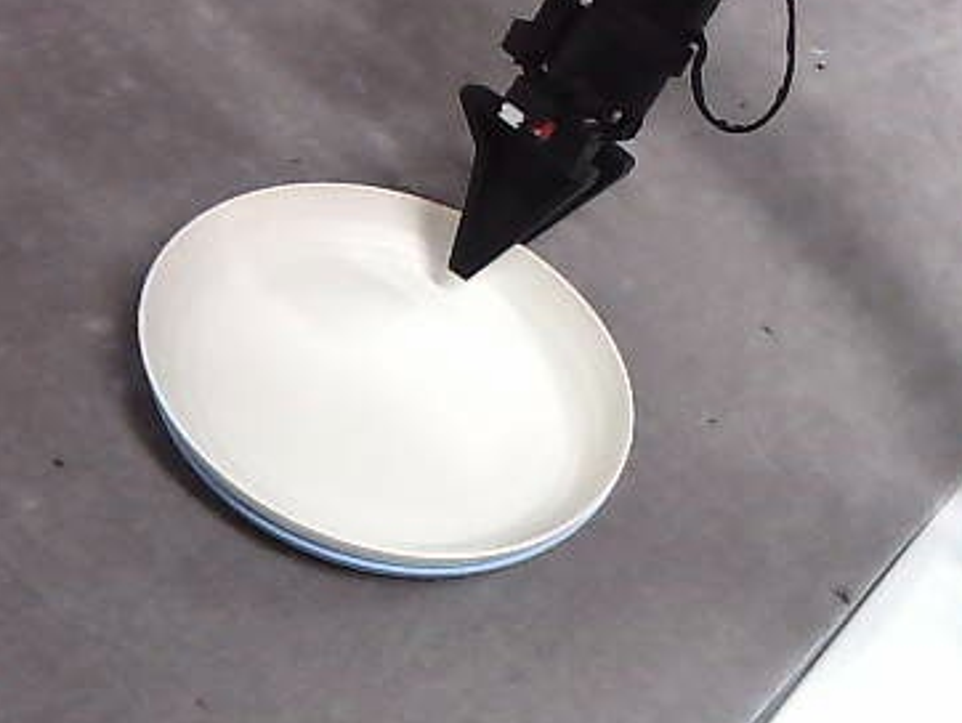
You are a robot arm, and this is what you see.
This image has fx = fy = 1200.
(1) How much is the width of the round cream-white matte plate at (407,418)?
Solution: About 20.4 centimeters
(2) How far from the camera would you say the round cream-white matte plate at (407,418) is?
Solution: About 51.8 centimeters
